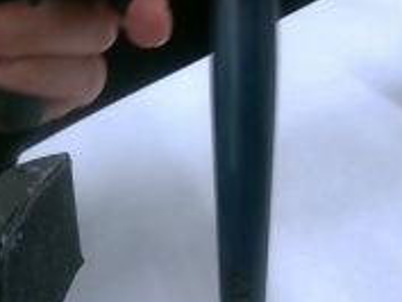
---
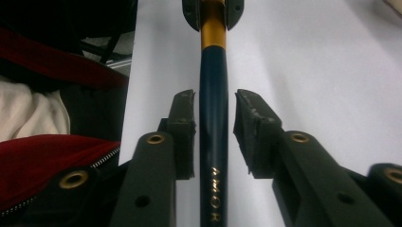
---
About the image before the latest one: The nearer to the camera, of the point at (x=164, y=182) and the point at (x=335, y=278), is the point at (x=335, y=278).
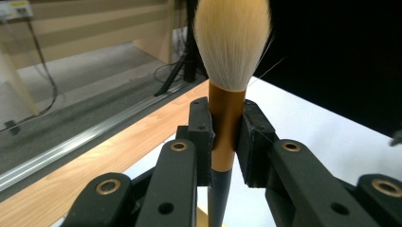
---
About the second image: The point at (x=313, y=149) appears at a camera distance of 66mm.
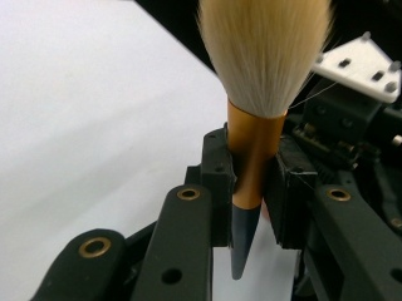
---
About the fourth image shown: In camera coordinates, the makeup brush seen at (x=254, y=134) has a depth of 87mm.
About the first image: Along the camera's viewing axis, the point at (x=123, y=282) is 273mm out.
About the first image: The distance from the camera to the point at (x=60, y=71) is 195mm.
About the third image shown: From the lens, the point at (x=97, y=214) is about 50mm away.
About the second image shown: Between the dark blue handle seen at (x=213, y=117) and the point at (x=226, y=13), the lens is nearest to the dark blue handle seen at (x=213, y=117).
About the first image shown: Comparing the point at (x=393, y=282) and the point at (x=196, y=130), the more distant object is the point at (x=196, y=130).
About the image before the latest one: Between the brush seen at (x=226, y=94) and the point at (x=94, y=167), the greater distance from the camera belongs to the point at (x=94, y=167).
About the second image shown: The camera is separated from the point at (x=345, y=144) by 153mm.
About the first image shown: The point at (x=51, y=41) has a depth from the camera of 182mm.
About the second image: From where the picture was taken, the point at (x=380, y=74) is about 178mm away.
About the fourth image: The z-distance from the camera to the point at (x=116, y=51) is 401mm.
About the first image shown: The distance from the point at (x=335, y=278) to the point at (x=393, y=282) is 26mm.
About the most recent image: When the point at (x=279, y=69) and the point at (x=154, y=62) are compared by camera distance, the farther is the point at (x=154, y=62).
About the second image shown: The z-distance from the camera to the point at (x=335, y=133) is 159mm.
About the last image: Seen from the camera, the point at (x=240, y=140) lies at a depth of 91mm.
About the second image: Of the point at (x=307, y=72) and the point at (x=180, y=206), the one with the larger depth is the point at (x=307, y=72).
